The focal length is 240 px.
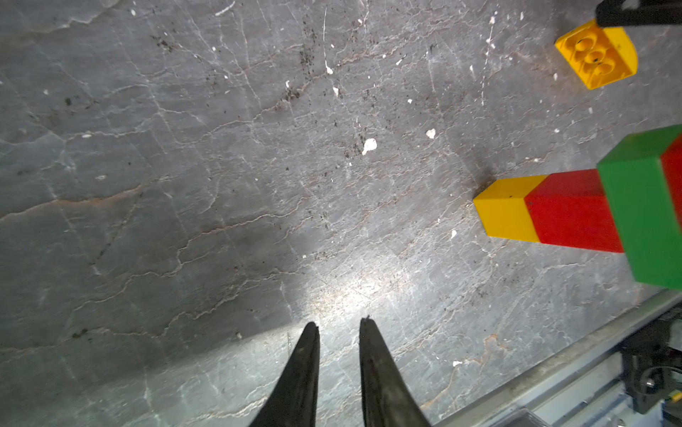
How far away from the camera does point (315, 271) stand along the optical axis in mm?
145

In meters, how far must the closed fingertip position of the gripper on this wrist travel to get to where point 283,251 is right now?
0.060

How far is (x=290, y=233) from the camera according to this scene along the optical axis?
0.140m

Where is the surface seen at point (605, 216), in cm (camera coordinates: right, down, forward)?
(13.3, 0.6, 11.9)

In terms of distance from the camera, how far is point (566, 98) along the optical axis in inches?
8.97

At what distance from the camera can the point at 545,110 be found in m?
0.217

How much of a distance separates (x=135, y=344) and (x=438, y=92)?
232mm

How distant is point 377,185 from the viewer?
16.0 centimetres

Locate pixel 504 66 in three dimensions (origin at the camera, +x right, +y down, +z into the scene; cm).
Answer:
(13.9, -10.8, 20.1)

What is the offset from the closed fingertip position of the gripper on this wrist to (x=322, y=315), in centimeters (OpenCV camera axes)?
(-1.1, 1.3, 5.1)

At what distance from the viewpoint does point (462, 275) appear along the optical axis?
0.599 ft

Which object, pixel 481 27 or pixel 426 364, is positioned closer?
pixel 426 364

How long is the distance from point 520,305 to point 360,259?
0.511 feet

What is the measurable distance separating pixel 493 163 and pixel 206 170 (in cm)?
20.9

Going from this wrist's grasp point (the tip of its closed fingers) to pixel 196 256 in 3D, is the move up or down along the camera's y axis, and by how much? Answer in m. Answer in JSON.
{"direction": "up", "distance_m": 0.025}

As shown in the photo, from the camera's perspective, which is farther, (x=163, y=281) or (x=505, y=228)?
(x=505, y=228)

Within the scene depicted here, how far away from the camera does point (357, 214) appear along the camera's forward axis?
155mm

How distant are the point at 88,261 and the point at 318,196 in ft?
0.372

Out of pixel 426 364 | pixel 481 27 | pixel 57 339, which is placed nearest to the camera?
pixel 57 339

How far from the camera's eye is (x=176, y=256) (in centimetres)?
12.2

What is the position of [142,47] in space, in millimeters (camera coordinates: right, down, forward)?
(-98, -73, 118)

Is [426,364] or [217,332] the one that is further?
[426,364]

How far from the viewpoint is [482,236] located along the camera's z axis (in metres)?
0.190

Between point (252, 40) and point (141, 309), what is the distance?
0.473 ft

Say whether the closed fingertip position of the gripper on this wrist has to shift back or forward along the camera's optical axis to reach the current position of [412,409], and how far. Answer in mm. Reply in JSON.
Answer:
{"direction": "back", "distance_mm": 38}

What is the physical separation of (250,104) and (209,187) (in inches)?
1.91

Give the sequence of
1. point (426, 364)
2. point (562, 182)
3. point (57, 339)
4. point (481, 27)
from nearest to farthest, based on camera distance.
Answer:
point (57, 339) < point (562, 182) < point (426, 364) < point (481, 27)
